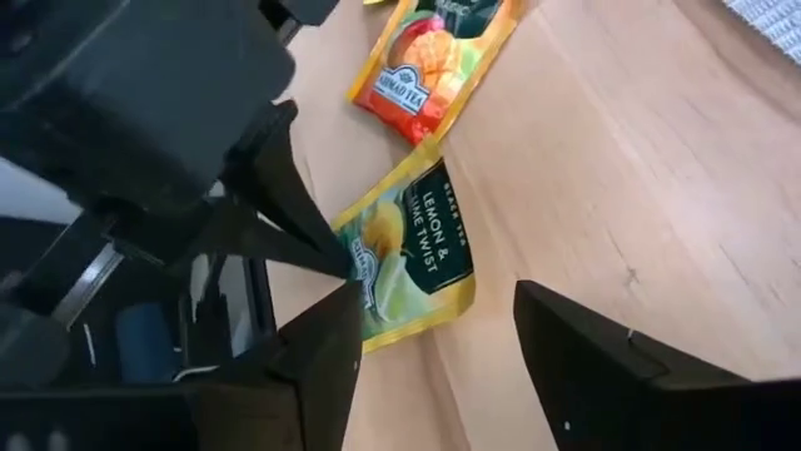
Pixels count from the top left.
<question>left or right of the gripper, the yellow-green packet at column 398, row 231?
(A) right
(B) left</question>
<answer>B</answer>
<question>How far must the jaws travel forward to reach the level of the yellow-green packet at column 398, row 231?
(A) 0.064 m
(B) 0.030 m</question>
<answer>A</answer>
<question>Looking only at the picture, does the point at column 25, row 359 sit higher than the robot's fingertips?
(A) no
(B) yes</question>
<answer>A</answer>
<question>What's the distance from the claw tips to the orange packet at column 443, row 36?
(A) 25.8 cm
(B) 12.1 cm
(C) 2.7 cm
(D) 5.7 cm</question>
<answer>B</answer>
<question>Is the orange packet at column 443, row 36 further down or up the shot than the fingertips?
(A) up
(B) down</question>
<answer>A</answer>
